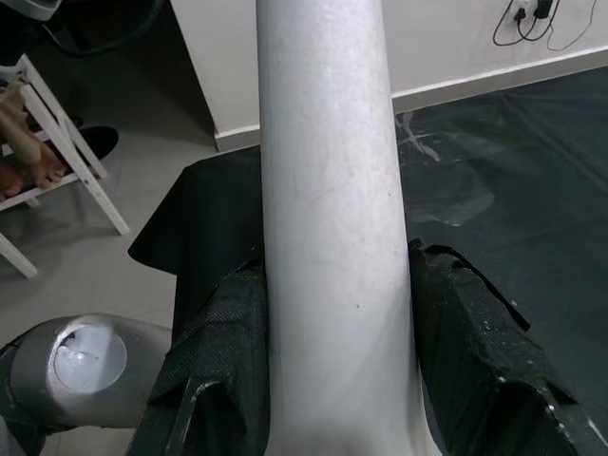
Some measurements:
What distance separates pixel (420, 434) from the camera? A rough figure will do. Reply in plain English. Estimated at 8 cm.
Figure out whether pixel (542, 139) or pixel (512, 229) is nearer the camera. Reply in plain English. Should be pixel (512, 229).
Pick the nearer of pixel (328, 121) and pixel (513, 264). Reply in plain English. Pretty sure it's pixel (328, 121).
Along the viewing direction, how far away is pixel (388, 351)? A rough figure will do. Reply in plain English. The camera is 8 cm from pixel (388, 351).
